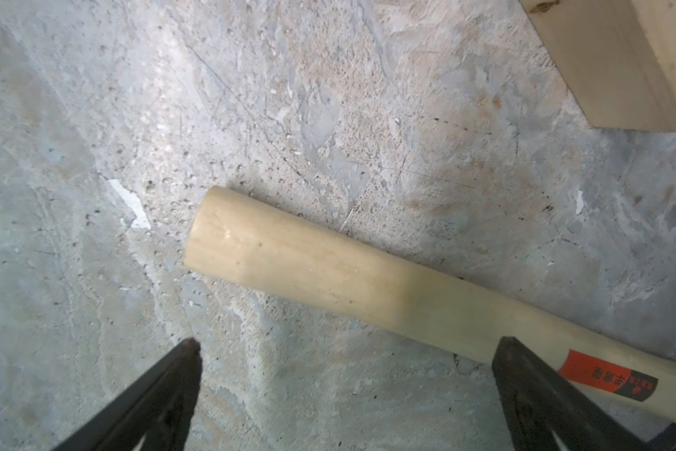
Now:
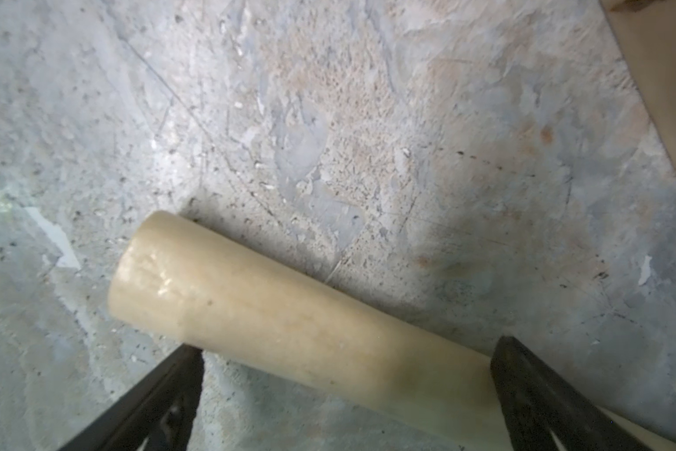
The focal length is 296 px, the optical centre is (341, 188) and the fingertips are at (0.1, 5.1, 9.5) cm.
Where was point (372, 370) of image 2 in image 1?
[380, 288]
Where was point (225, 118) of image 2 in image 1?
[263, 101]
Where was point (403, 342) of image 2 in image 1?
[402, 268]
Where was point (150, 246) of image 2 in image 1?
[215, 207]
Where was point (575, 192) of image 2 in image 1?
[521, 144]
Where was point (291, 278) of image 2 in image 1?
[316, 226]
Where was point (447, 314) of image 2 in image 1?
[436, 248]
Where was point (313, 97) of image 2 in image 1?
[328, 83]
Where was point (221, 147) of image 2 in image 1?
[261, 124]
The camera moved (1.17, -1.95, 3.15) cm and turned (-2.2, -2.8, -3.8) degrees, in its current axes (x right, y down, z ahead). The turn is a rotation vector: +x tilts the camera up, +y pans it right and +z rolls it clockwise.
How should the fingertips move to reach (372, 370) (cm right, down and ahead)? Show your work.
Match in image 1: (380, 288)
Lens distortion: small
Without the rotation = (380, 288) rotated by (2.2, 2.8, 3.8) degrees = (388, 279)
Disparity in y = 279 - 370 = -91 px
Pixels from centre = 279 - 188 = 91 px
Depth = (focal length * move down - pixels from centre * move ahead) / disparity = (296 * (-1.95) - 91 * 3.15) / (-91) = (-577.2 - 286.65) / (-91) = -863.85 / (-91) = 9.5 cm
Right of the camera ~ 1.0 cm
Down from the camera ~ 5.4 cm
Offset = (right, down, depth) - fingertips = (1.0, 5.4, 9.5) - (0.1, 5.1, 9.5) = (0.9, 0.3, 0.0) cm
Between the fingers? yes
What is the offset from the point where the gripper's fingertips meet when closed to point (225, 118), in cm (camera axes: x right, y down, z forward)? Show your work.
Match in image 1: (263, 101)
Lens distortion: small
Without the rotation = (263, 101) rotated by (2.2, 2.8, 3.8) degrees = (284, 85)
Disparity in x = 284 - 225 = 59 px
Pixels from centre = 284 - 341 = -57 px
Depth = (focal length * move right - pixels from centre * move ahead) / disparity = (296 * 1.17 - (-57) * 3.15) / 59 = (346.32 - (-179.55)) / 59 = 525.87 / 59 = 8.9 cm
Right of the camera = (x - centre x) * depth / focal length = (225 - 341) * 8.9 / 296 = -3.5 cm
Down from the camera = (y - centre y) * depth / focal length = (118 - 188) * 8.9 / 296 = -2.1 cm
Offset = (right, down, depth) - fingertips = (-3.5, -2.1, 8.9) - (0.1, 5.1, 9.5) = (-3.6, -7.2, -0.6) cm
Between the fingers? no
